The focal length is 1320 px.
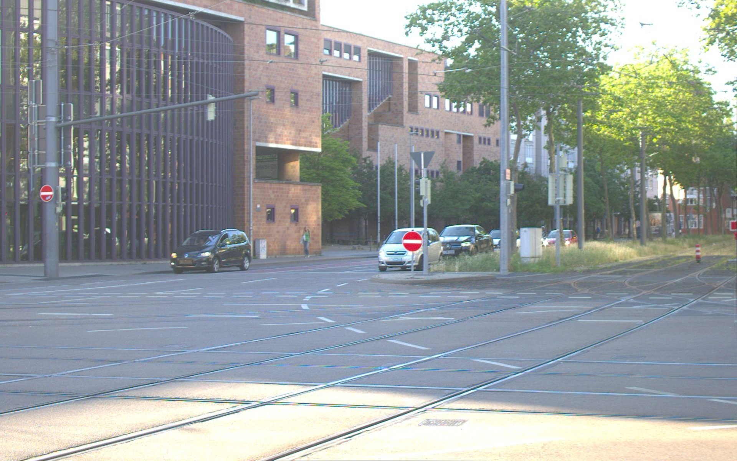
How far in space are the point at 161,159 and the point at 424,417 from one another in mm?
50027

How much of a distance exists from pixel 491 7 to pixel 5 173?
2080 cm

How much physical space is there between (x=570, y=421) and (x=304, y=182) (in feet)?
212

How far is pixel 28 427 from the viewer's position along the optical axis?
35.7 ft

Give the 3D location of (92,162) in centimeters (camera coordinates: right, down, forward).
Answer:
(-1178, -270, 5657)

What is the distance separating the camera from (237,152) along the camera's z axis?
68364 mm

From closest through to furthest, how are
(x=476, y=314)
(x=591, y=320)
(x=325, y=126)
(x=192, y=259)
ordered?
(x=591, y=320) → (x=476, y=314) → (x=192, y=259) → (x=325, y=126)

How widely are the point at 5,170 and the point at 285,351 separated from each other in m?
38.9

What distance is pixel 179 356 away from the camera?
661 inches

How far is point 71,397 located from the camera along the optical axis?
12716 millimetres

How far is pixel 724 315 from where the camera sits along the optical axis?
24.0 metres

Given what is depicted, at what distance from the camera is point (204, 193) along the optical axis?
208ft

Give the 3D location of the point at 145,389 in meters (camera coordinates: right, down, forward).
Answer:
(-2.23, 1.64, 13.27)

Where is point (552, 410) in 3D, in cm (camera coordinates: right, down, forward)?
(164, 161, 1155)

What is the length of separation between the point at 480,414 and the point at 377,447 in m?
1.98

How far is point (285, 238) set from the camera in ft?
242

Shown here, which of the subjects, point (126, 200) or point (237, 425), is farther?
point (126, 200)

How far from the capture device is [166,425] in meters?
10.8

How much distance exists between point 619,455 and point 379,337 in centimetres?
1059

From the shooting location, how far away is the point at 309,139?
76.0m

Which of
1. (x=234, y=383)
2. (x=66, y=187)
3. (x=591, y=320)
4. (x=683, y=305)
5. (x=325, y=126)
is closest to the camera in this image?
(x=234, y=383)

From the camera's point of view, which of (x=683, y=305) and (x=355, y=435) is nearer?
(x=355, y=435)
